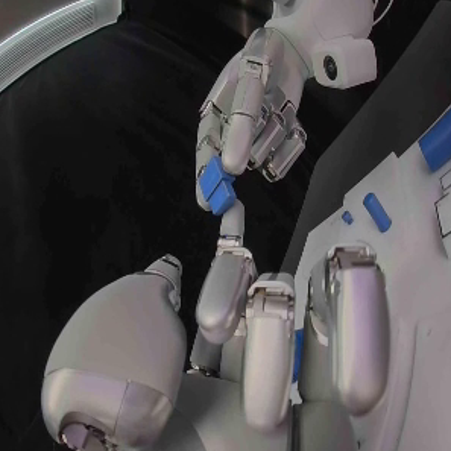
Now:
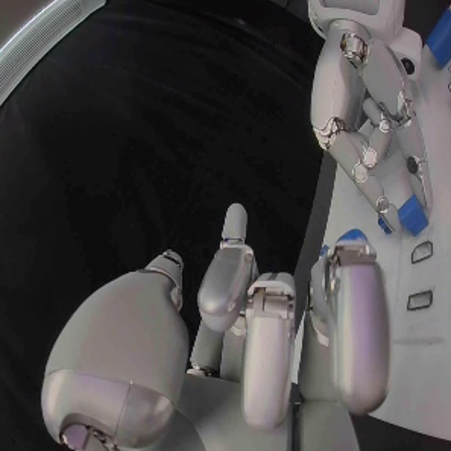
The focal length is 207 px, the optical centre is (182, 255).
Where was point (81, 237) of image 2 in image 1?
[48, 254]
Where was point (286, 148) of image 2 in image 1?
[265, 206]
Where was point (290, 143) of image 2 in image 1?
[271, 202]
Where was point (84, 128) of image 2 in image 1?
[70, 143]
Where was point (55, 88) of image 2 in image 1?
[51, 93]
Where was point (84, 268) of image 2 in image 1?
[46, 286]
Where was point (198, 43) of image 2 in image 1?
[196, 83]
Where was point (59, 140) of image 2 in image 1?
[44, 148]
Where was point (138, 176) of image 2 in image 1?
[113, 207]
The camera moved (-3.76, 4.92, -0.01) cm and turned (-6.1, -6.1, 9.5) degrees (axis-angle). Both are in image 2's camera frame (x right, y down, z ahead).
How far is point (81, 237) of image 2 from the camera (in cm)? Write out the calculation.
Match in image 1: (48, 254)
Lens distortion: too large to triangulate
Estimated depth ≈ 66.5 cm
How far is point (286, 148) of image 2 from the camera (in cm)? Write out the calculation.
Match in image 1: (265, 206)
Lens distortion: too large to triangulate
Estimated depth ≈ 77.7 cm
